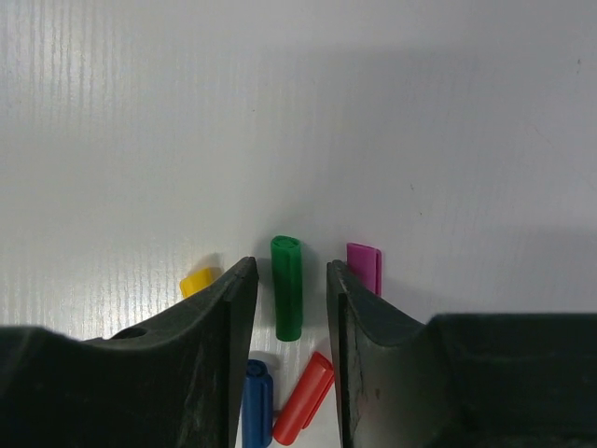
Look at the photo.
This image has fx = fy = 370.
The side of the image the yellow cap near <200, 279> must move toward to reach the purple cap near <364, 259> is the right.
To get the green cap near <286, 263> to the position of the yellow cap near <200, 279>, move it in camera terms 3.4 centimeters to the left, 0.7 centimeters down and 0.2 centimeters forward.
